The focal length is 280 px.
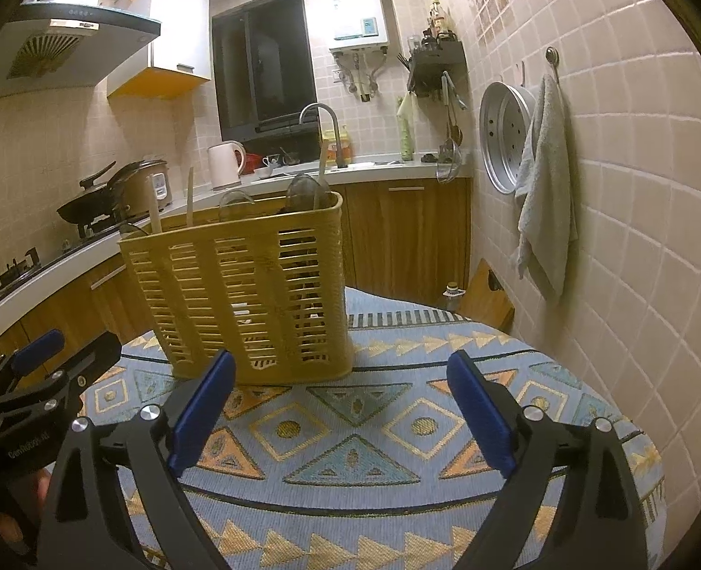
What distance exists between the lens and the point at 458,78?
31.25 inches

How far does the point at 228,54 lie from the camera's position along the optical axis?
1.36 metres

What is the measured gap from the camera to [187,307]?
200 mm

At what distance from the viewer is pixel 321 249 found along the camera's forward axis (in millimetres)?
187

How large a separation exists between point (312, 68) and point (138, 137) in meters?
1.10

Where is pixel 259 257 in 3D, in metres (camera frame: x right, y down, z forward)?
(-0.061, -0.018, 0.184)

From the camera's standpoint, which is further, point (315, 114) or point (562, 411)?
point (315, 114)

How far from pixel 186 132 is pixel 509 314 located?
1882 mm

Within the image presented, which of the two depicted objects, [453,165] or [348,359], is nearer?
[348,359]

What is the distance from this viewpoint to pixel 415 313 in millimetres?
322

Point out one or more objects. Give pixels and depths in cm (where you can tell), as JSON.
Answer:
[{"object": "hanging towel", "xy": [545, 187], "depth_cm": 36.3}, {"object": "tiled wall", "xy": [621, 211]}, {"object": "patterned cloth", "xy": [367, 441], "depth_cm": 18.2}, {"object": "metal steamer tray", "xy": [504, 136], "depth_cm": 58.6}]

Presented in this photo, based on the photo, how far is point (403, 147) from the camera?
1.46 metres

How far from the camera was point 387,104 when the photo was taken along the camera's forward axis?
140.4cm

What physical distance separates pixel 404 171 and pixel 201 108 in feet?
4.43

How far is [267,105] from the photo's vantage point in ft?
5.01

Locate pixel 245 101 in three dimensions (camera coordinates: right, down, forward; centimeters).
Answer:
(-70.0, -123.4, 152.4)

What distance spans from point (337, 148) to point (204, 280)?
144.4cm

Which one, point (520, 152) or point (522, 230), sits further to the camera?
point (520, 152)
